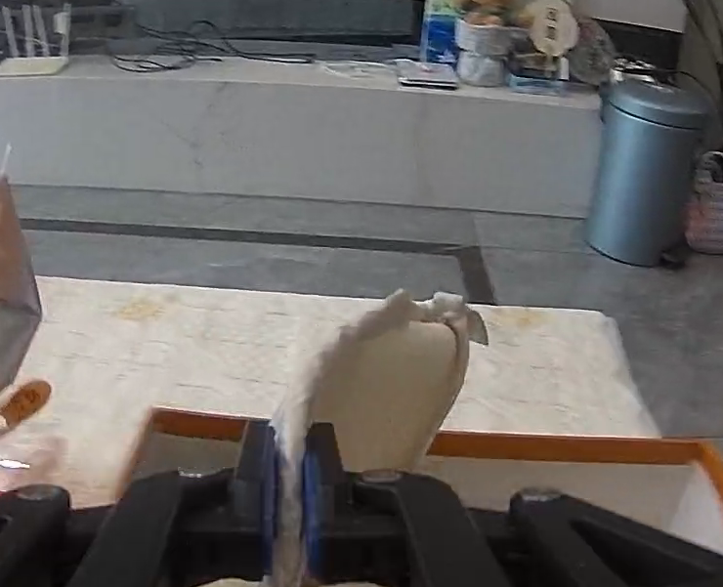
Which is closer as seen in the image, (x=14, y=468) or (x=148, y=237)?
(x=14, y=468)

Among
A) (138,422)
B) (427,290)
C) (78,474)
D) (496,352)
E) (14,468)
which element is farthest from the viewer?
(427,290)

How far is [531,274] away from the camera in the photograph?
1.550 metres

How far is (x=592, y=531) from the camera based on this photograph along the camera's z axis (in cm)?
8.6

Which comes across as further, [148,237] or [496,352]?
[148,237]

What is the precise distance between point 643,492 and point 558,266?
4.183ft

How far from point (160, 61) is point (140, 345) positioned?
1.380 metres

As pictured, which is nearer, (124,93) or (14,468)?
(14,468)

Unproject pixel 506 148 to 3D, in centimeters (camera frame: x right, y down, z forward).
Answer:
(35.2, -34.4, 171.8)

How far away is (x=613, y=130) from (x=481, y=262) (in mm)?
428

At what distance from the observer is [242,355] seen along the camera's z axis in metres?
0.570

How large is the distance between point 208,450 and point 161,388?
0.636 feet

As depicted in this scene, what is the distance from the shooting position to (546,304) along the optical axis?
4.803ft

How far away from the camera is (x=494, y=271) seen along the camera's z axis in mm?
1561

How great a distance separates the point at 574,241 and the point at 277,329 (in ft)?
4.110

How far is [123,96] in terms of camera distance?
1644mm

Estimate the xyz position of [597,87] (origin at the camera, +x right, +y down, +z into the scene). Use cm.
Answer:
(61.2, -51.9, 176.0)

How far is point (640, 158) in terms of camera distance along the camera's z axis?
4.970 ft

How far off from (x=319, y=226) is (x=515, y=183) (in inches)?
19.49

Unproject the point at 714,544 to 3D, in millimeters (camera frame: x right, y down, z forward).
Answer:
(177, 124, 319)

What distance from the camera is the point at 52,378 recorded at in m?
0.519

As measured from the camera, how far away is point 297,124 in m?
1.692

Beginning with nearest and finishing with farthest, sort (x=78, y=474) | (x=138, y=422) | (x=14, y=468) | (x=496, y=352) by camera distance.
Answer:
(x=14, y=468) < (x=78, y=474) < (x=138, y=422) < (x=496, y=352)
